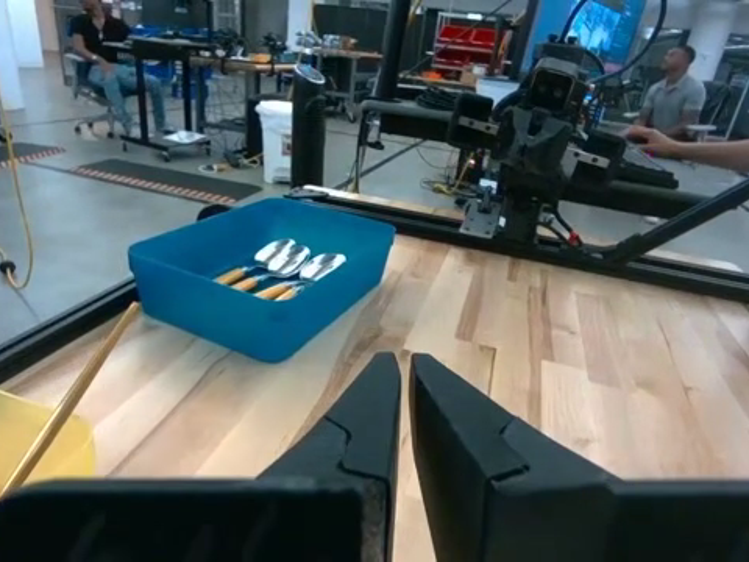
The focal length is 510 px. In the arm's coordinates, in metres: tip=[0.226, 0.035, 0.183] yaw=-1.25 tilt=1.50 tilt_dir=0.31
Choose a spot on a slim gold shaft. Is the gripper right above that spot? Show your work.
Slim gold shaft: pixel (67, 405)
Spot straight below the gripper: below the picture
Gap right in the picture: about -0.153 m
Gap up in the picture: about 0.124 m
Picture right, in the arm's axes = (cos(yaw), sin(yaw)) = (cos(-1.25), sin(-1.25)) = (0.315, -0.949)
Picture up, in the arm's axes = (-sin(yaw), cos(yaw)) = (0.949, 0.315)
Move = gap right * picture right + gap up * picture up = -0.153 * (0.315, -0.949) + 0.124 * (0.949, 0.315) = (0.069, 0.184) m
New position = tip + move = (0.226, 0.035) + (0.069, 0.184) = (0.295, 0.219) m
Length of the move = sqrt(0.069^2 + 0.184^2) = 0.197 m
Lined up (within 0.02 m)? 0.197 >= 0.02, so no
